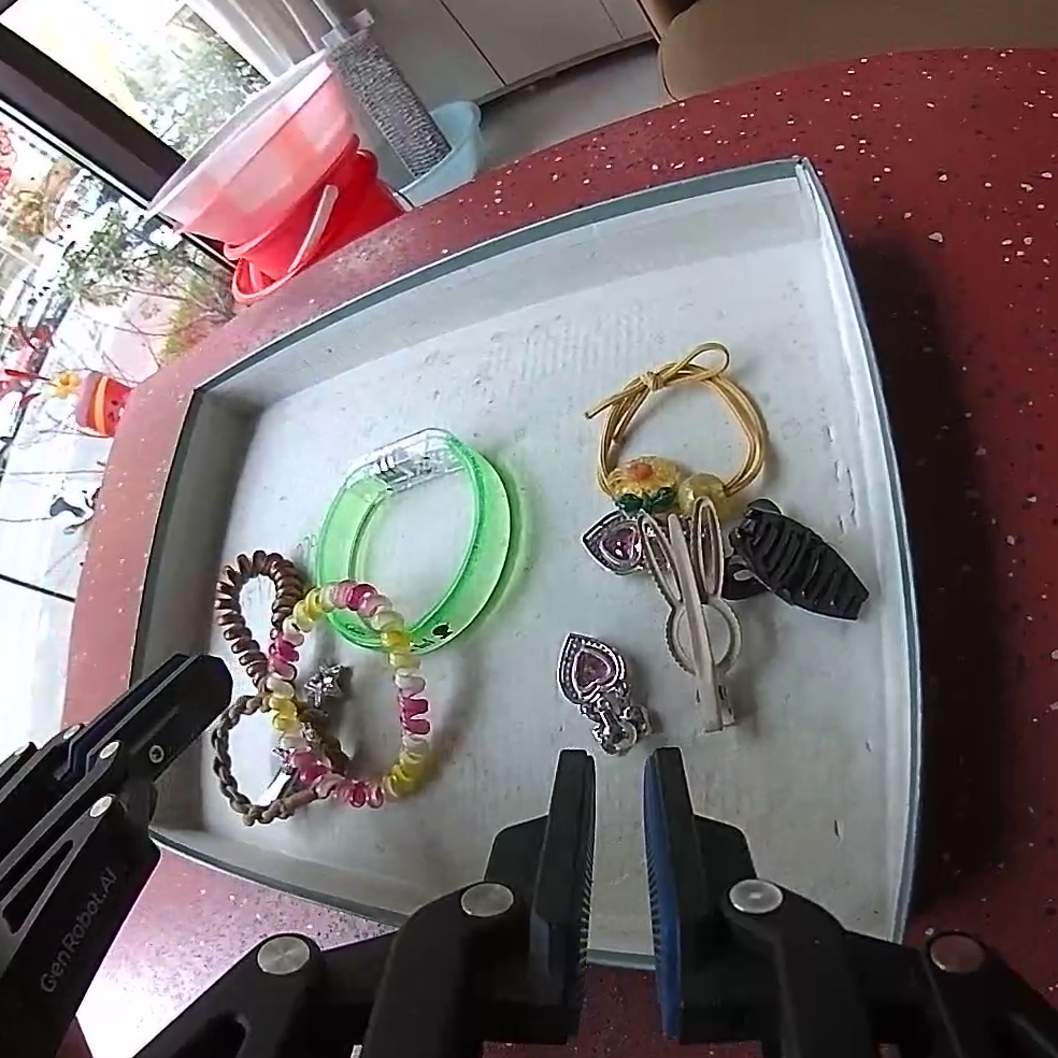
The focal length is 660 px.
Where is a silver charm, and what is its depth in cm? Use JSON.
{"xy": [590, 669], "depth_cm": 17.3}
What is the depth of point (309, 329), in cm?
23.5
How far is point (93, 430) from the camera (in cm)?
76.9
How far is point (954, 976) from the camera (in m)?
0.062
